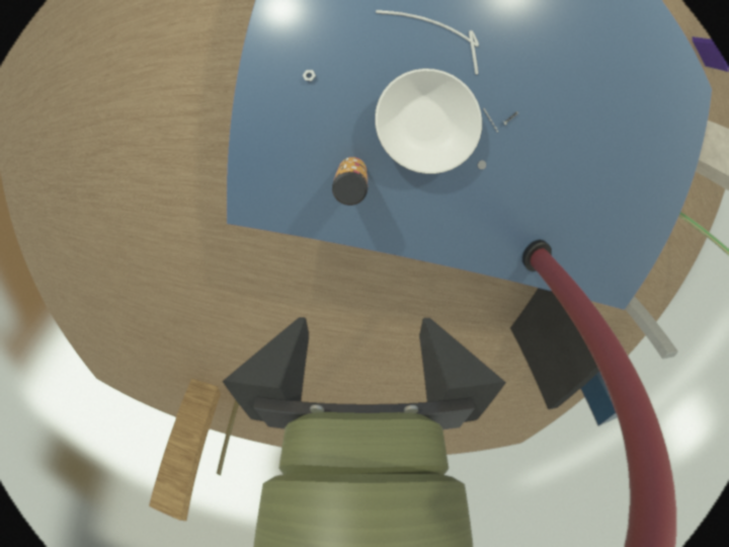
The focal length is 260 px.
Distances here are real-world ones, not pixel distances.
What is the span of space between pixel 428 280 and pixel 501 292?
545 millimetres

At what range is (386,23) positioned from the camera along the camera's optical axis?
0.31 meters

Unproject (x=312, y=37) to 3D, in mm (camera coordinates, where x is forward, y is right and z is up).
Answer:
(320, -92, 415)

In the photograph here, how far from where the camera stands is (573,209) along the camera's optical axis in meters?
0.50

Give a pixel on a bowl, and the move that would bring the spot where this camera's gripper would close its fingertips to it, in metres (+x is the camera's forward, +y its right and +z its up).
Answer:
[428, 121], offset (0.275, 0.118, 0.309)

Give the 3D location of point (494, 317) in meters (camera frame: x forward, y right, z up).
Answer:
(1.700, 0.938, -0.318)

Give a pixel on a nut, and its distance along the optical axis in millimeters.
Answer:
(306, 73), 354 millimeters

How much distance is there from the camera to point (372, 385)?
216.0 centimetres

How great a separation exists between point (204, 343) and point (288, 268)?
119.3 centimetres

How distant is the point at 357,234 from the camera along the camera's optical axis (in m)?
0.55

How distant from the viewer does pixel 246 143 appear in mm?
431

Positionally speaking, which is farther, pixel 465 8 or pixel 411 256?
pixel 411 256

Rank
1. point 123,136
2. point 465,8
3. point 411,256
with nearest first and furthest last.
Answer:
1. point 465,8
2. point 411,256
3. point 123,136

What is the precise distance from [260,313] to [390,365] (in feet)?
3.50

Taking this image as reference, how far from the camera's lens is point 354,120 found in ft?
1.37

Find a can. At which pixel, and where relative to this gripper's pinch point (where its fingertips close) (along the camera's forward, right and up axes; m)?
[350,181], offset (0.219, -0.019, 0.160)

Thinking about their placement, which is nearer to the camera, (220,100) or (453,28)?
(453,28)

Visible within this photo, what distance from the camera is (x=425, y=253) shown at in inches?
22.96

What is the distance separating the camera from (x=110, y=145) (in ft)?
2.94

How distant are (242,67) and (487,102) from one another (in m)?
0.47
